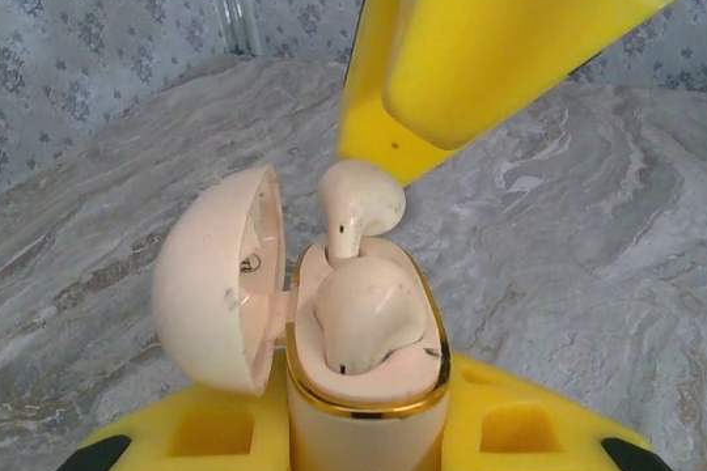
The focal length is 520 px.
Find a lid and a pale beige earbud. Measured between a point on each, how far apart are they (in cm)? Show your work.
Lid: pixel (220, 267), depth ≈ 6.7 cm
Pale beige earbud: pixel (363, 198), depth ≈ 8.8 cm
Offset across the image ≈ 2.1 cm
Depth offset = 8.8 - 6.7 = 2.1 cm
Straight-line distance = sqrt(offset across the image^2 + depth offset^2) = sqrt(2.1^2 + 2.1^2) = 3.0 cm
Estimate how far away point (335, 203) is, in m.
0.09
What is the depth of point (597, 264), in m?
0.38
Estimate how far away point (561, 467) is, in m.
0.06
